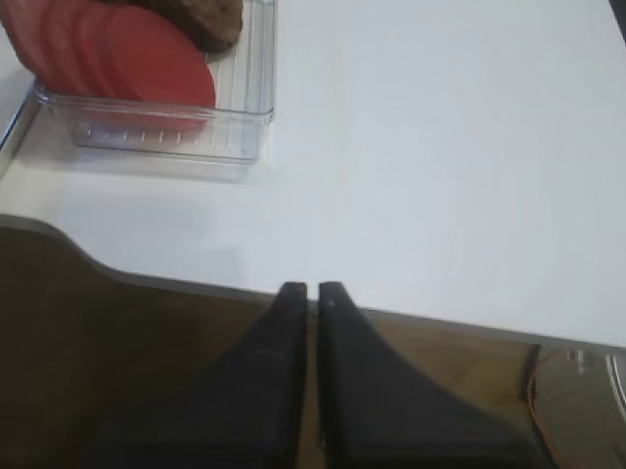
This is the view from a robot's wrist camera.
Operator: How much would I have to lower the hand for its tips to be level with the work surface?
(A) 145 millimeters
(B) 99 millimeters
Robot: (A) 145 millimeters
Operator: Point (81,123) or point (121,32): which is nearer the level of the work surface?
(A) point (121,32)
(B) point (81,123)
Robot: (B) point (81,123)
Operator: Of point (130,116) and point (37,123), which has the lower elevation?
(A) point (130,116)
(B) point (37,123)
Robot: (B) point (37,123)
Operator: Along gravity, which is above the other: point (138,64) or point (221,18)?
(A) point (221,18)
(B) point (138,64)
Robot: (B) point (138,64)
